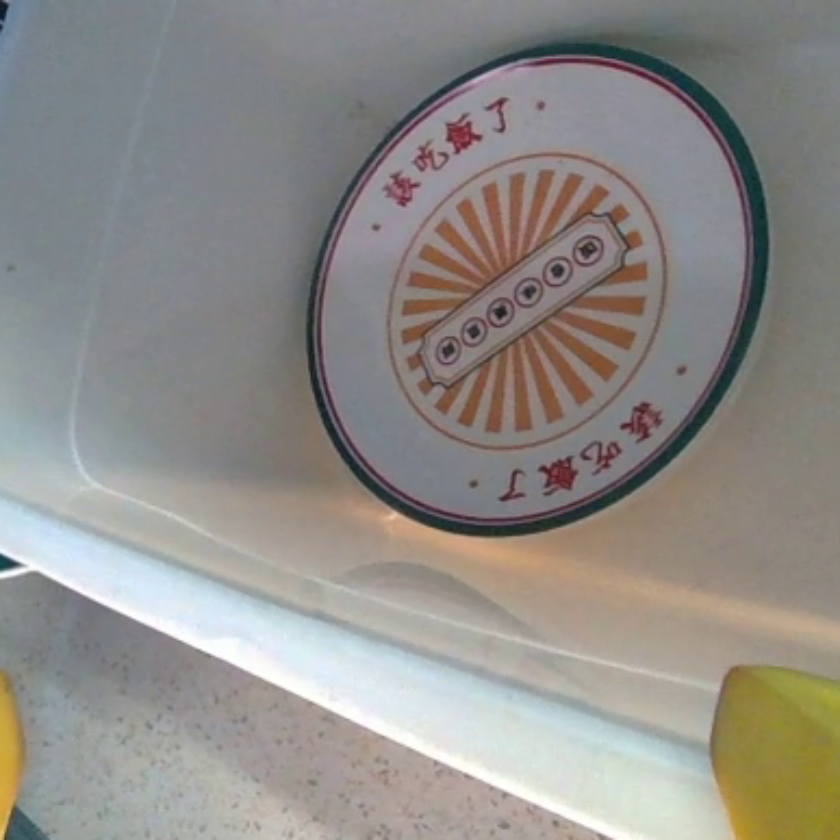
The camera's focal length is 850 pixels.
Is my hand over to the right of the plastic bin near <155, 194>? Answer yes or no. Yes
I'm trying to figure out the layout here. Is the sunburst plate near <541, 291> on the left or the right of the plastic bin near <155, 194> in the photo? right
